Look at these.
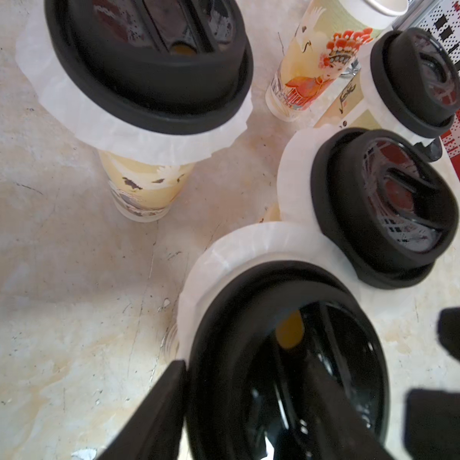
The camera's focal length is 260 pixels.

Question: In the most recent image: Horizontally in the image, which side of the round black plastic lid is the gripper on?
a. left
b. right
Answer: a

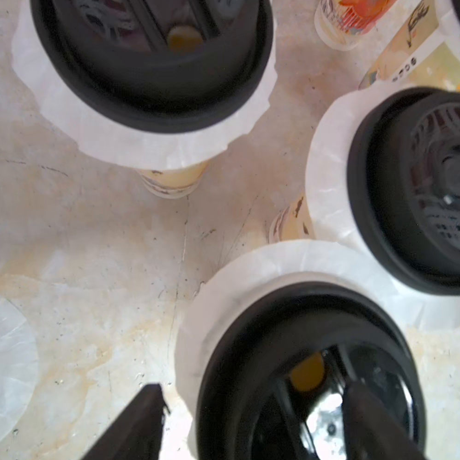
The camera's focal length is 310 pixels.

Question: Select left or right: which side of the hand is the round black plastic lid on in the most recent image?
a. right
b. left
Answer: b

